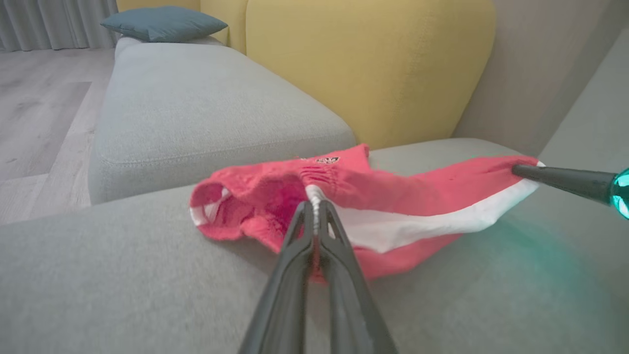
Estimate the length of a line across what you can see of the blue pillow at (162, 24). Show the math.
Physical span ≈ 63.9 cm
Endpoints: (100, 24), (226, 24)
Apparent span = 226 - 100 = 126 px
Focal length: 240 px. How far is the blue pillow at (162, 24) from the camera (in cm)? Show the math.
Depth = focal length × physical span / apparent span = 240 × 63.9 / 126 = 121.7 cm
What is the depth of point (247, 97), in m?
0.58
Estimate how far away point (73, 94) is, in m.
1.37
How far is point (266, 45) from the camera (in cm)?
106.8
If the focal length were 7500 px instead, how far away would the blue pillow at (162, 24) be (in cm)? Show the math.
Depth = focal length × physical span / apparent span = 7500 × 63.9 / 126 = 3803.6 cm
